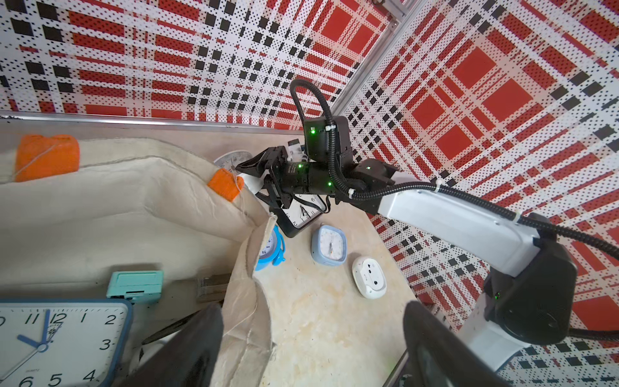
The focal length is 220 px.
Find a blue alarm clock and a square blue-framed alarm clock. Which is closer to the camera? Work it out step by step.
Blue alarm clock: pixel (271, 254), depth: about 46.7 cm
Square blue-framed alarm clock: pixel (329, 243), depth: about 56.9 cm
Compare the depths: 46.7 < 56.9
Answer: blue alarm clock
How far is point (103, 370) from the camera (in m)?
0.263
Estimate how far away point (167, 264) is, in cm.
35.4
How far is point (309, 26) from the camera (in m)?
0.560
